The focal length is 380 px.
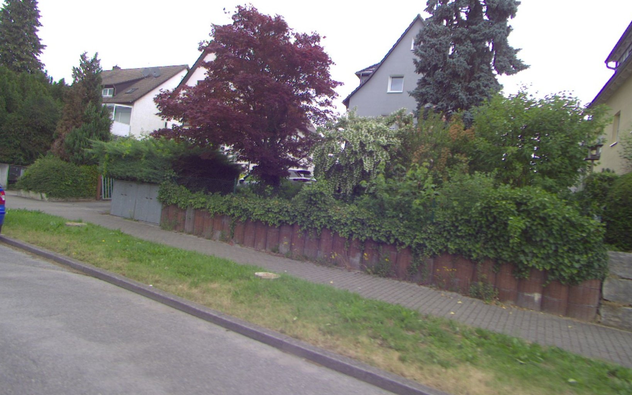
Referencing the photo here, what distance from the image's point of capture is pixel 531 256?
21.9 feet

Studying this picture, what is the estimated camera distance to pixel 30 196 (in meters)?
16.6

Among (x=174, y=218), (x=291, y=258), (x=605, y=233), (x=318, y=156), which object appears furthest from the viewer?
(x=174, y=218)

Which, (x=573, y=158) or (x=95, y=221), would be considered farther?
(x=95, y=221)

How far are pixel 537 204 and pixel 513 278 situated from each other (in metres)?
1.42

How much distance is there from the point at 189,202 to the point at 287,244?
3.73m

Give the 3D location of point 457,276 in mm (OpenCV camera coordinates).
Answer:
(2821, 1518, 7527)

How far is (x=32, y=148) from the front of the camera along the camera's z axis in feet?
66.2

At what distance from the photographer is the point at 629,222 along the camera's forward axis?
6493 millimetres

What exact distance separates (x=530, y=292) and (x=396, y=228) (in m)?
2.72

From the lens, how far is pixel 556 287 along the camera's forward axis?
6.63m

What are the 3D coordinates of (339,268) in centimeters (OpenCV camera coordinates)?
(53, 155, 860)

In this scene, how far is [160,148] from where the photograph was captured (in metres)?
12.8

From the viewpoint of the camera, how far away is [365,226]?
853 centimetres

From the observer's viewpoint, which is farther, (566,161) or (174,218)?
(174,218)

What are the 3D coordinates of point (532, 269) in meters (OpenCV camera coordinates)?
(3.90, 1.24, 6.74)

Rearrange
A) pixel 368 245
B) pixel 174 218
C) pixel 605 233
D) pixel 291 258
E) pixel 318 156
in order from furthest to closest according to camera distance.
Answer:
pixel 174 218
pixel 318 156
pixel 291 258
pixel 368 245
pixel 605 233

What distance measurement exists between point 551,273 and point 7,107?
23.9 m

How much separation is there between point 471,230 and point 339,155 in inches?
189

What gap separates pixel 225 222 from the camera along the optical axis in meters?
10.8

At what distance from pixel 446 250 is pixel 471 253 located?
0.46 metres

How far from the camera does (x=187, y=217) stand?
11.5 metres
